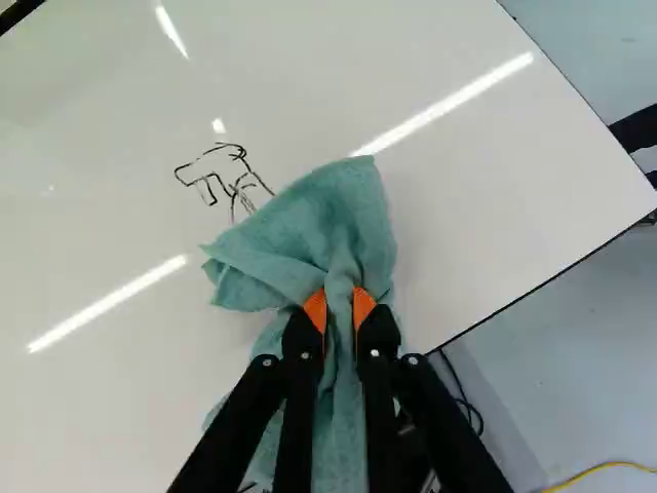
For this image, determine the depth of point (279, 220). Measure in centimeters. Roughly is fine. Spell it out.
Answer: fifteen centimetres
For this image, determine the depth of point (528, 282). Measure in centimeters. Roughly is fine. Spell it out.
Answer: twenty centimetres
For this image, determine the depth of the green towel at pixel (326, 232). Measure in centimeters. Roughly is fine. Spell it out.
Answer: fifteen centimetres
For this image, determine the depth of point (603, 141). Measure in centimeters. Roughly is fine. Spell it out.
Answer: twenty centimetres
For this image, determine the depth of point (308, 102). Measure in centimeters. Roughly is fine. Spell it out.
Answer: twenty-three centimetres
